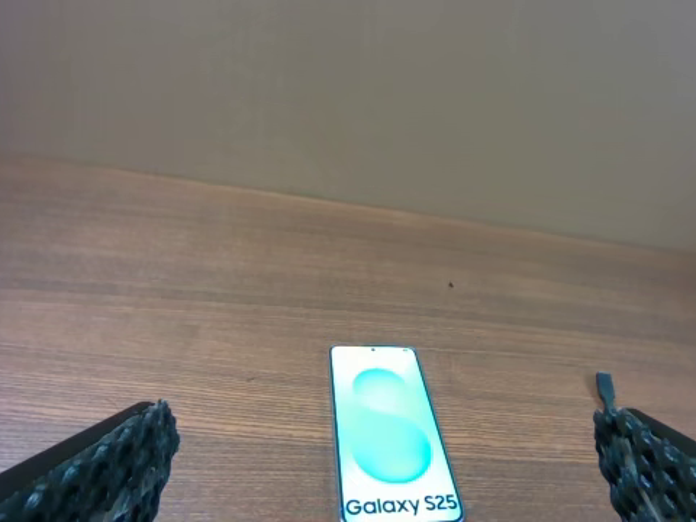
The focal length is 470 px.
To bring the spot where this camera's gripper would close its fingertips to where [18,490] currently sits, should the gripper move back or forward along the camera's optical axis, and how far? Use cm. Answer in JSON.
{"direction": "back", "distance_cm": 3.1}

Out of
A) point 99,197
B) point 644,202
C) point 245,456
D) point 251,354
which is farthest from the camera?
point 644,202

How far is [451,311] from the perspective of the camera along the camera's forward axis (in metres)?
0.444

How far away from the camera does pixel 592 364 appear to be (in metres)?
0.399

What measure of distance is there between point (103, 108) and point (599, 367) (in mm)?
603

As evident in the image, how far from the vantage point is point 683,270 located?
0.604 m

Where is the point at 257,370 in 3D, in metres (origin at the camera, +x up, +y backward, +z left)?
(-0.079, -0.345, 0.064)

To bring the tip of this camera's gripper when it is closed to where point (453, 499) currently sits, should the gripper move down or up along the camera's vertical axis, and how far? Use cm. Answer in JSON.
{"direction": "down", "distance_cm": 10.3}

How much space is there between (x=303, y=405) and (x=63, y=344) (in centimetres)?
17.3

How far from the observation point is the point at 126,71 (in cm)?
55.4

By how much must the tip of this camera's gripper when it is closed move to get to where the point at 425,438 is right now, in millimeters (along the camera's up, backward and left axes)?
(-81, -204, -42)

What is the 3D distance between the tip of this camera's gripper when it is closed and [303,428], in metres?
0.226

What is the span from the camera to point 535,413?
1.117 feet

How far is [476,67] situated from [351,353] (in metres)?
0.378

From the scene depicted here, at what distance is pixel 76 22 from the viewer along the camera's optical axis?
52.9cm

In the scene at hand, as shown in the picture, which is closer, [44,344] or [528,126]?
[44,344]

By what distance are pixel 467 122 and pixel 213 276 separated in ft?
1.160

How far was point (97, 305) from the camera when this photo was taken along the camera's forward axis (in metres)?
0.385

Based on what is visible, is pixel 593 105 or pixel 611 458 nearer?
pixel 611 458

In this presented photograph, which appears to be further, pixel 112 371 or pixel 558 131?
pixel 558 131

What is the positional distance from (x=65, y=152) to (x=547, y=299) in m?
0.593

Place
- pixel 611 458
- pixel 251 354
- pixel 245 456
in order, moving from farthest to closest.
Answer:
pixel 251 354, pixel 245 456, pixel 611 458

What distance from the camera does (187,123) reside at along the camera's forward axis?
22.96 inches

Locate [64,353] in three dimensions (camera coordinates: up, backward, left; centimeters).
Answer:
(-6.3, -33.7, 19.1)

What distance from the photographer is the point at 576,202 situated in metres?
0.625

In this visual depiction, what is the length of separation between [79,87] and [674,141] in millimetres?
737

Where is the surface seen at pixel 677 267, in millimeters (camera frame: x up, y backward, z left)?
(-9, -607, -458)
